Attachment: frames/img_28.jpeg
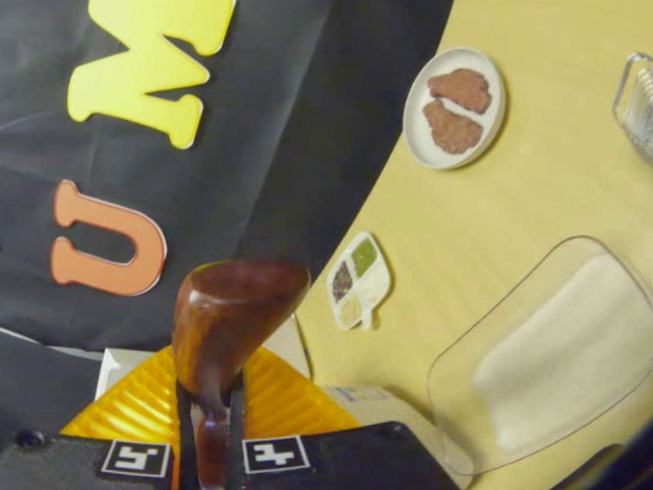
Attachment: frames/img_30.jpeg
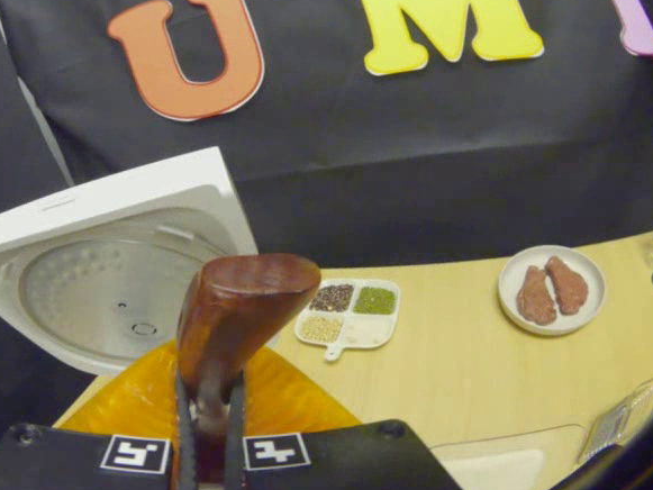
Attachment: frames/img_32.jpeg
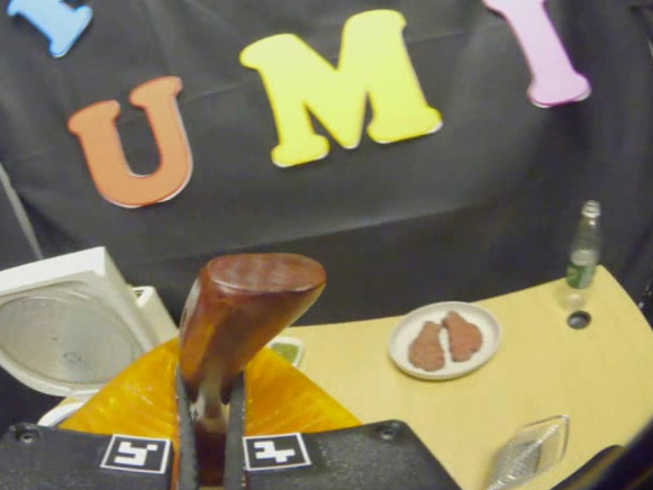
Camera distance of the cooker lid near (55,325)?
Close to 29.1 centimeters.
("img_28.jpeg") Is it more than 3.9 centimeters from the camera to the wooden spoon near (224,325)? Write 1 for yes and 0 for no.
1
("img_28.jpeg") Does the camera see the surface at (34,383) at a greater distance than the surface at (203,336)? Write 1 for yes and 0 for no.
1
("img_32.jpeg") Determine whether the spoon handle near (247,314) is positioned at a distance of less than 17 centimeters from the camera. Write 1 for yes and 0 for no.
1
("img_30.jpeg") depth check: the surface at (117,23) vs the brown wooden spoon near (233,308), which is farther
I think the surface at (117,23).
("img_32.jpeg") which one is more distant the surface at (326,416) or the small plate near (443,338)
I'd go with the small plate near (443,338).
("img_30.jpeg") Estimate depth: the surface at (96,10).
About 47.7 centimeters from the camera.
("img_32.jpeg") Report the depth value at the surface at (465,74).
Estimated at 63.7 centimeters.
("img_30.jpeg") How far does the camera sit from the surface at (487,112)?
58.6 centimeters.
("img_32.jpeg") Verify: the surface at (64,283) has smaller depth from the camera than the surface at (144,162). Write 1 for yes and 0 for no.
1
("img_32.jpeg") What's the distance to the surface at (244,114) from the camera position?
I'd say 69.1 centimeters.
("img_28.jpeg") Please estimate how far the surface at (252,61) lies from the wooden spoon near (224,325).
About 65.4 centimeters, straight-line.
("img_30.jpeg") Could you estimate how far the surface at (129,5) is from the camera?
It's roughly 48.4 centimeters from the lens.
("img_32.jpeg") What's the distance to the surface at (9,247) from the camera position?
Looks like 63.6 centimeters.
